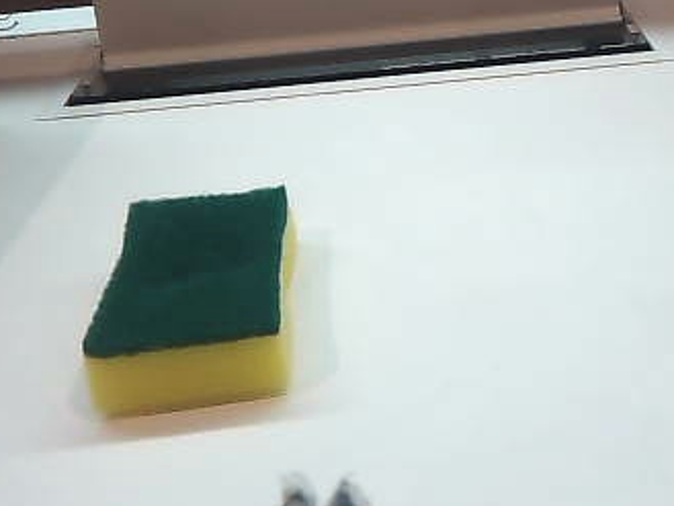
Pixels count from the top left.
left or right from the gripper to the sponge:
left
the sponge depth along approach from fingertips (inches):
7.2
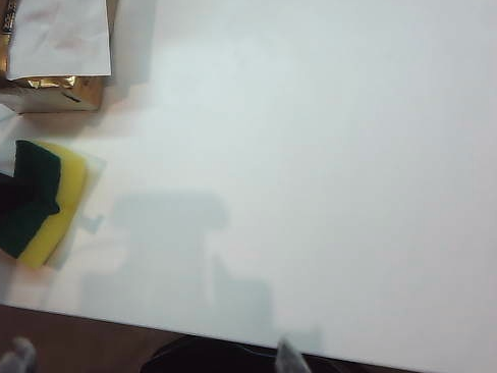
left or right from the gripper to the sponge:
left
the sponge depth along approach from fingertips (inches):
10.0
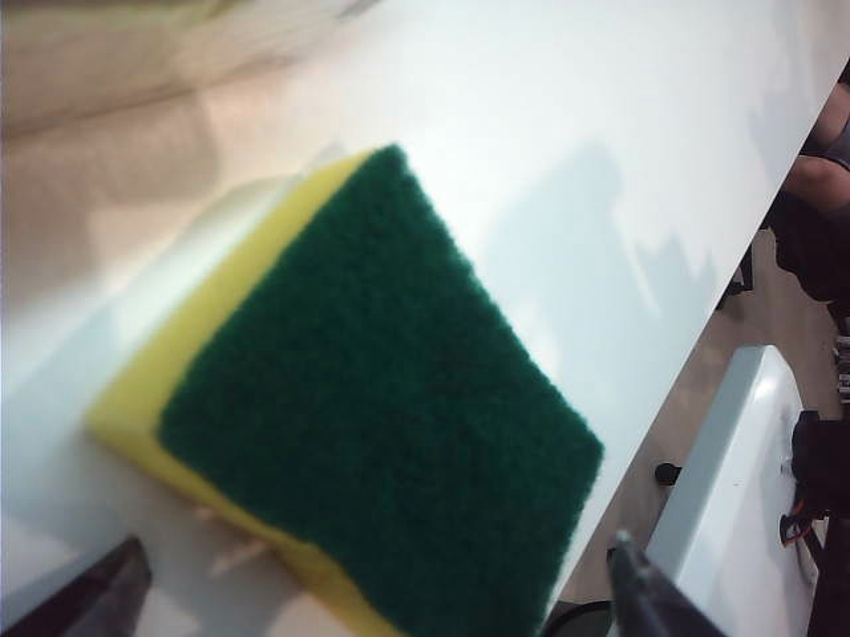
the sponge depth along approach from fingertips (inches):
0.7
